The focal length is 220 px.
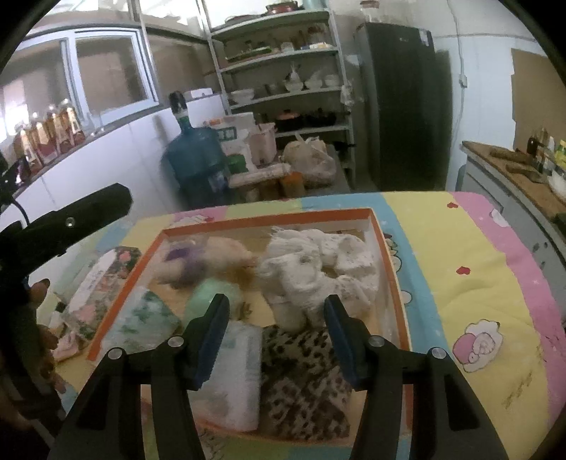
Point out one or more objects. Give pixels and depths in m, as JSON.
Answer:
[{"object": "orange-rimmed box", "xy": [269, 218], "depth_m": 0.269}]

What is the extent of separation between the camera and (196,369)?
2.53 inches

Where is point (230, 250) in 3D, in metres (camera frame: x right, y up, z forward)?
(-0.048, -0.008, 0.212)

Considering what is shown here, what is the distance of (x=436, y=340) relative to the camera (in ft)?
0.44

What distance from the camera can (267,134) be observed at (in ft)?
4.08

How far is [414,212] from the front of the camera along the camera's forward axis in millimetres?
268

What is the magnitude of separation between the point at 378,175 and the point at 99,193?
6.478 ft

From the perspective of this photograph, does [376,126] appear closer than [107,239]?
No

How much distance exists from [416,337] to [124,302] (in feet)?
1.05

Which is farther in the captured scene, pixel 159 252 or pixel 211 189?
pixel 211 189

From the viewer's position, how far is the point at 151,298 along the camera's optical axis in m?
0.17

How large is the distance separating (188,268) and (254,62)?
185.8 cm

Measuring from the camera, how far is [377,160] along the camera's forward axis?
162.0 cm

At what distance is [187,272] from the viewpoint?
0.19 metres

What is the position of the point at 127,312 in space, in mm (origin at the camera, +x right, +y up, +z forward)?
(-135, -63, 153)

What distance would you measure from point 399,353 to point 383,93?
68.90 inches

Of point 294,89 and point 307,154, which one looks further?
point 294,89

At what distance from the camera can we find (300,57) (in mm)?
1368
